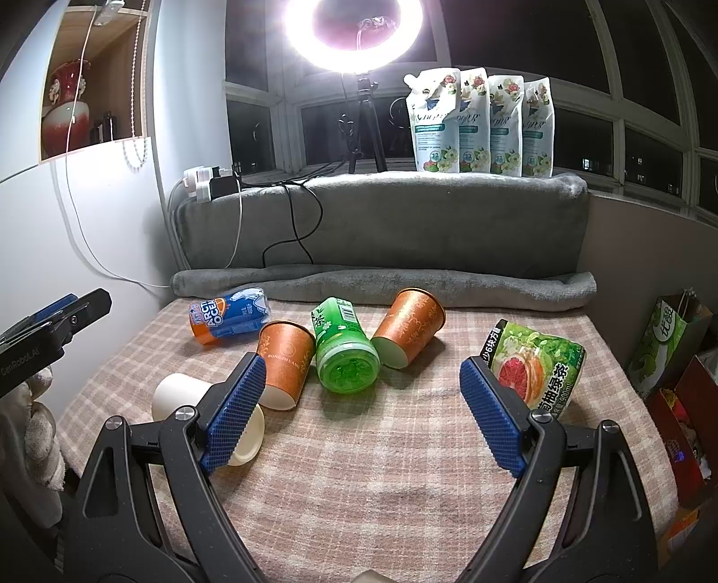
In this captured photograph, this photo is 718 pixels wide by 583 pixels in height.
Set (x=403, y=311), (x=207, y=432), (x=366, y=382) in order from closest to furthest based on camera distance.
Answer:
(x=207, y=432) → (x=366, y=382) → (x=403, y=311)

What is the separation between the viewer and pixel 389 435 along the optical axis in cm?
22.6

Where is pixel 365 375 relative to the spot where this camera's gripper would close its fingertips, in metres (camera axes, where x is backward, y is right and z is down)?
(-0.144, 0.004, 0.058)

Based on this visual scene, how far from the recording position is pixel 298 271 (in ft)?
1.57

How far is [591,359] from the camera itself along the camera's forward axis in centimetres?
25.4

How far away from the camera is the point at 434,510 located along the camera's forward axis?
5.98 inches

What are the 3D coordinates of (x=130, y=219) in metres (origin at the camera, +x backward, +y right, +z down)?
(-0.432, -0.499, -0.138)

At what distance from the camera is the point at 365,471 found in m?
0.19

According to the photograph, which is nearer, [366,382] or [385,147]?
[366,382]

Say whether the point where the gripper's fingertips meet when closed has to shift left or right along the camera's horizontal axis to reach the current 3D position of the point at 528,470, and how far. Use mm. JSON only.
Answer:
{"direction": "right", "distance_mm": 42}

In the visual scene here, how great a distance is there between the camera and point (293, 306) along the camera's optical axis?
1.514ft

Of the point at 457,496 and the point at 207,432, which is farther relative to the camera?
the point at 457,496

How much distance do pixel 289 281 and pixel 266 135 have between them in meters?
0.90

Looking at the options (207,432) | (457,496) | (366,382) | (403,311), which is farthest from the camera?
(403,311)

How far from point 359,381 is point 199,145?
28.84 inches

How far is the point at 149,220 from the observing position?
48.8cm

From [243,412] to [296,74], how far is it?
131.3 cm

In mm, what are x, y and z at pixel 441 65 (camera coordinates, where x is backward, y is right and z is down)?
(-824, 327, -878)

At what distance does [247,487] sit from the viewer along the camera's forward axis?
17.6cm

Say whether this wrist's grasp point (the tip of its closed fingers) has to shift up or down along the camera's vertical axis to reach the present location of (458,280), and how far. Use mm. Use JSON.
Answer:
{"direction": "up", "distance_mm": 40}

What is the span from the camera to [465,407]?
0.802 feet

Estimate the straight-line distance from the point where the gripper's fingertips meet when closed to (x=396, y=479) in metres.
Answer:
0.14

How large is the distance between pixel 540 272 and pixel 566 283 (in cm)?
5.5

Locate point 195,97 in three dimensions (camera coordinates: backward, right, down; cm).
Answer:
(-53.3, -45.6, -51.6)

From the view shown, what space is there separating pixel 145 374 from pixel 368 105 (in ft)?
1.94

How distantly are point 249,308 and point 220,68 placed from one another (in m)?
0.79

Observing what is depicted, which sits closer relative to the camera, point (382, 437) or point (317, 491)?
point (317, 491)
